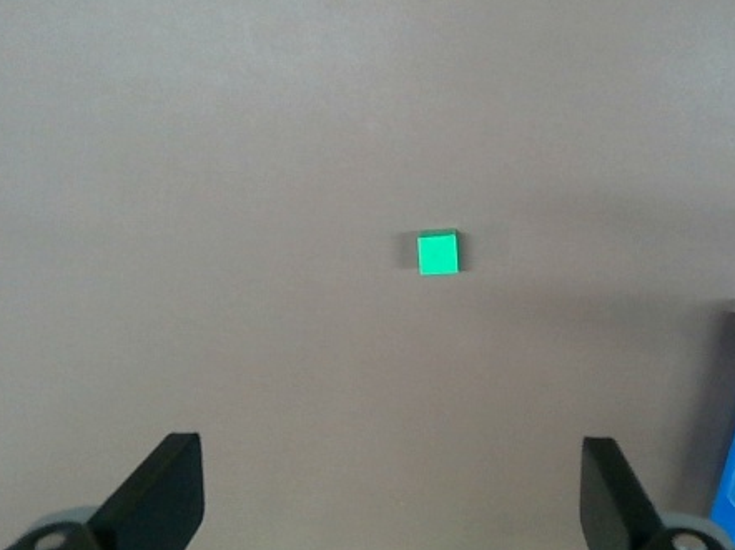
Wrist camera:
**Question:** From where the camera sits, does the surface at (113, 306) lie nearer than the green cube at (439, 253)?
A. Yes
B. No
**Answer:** B

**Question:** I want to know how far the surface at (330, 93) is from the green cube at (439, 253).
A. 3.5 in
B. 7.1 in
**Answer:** B

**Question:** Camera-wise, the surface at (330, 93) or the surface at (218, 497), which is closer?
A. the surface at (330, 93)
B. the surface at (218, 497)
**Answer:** A

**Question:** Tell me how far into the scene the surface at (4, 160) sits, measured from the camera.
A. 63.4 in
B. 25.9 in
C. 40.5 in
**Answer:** B

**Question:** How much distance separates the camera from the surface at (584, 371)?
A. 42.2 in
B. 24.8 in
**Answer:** B

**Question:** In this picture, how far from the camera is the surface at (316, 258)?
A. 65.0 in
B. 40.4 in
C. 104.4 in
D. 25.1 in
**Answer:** D

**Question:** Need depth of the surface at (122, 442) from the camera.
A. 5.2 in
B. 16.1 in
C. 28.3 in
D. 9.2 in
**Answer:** C

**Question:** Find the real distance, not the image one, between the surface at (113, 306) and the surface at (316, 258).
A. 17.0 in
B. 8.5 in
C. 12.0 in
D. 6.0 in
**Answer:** B

